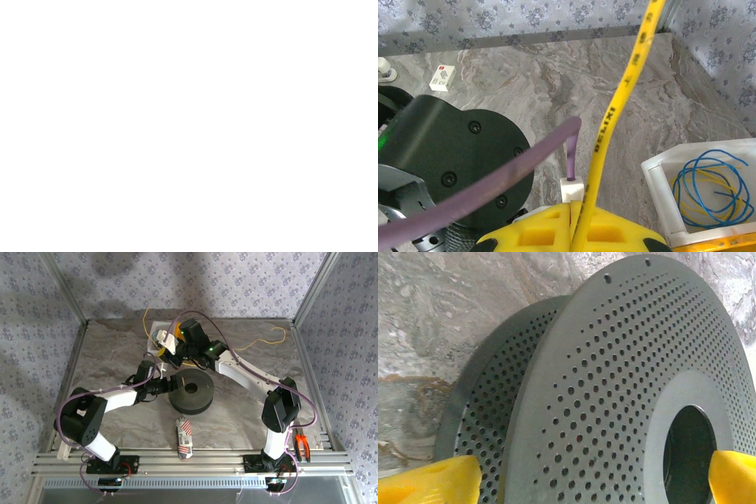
The TCP must translate sideways to align with the perforated top flange at x=613, y=408, by 7mm right.
The up/down move of the end effector in its own frame that lines it up with the perforated top flange at x=613, y=408 is 18mm up.
In the pointing direction, the distance still to close between the jaws and the perforated top flange at x=613, y=408 is 10mm.
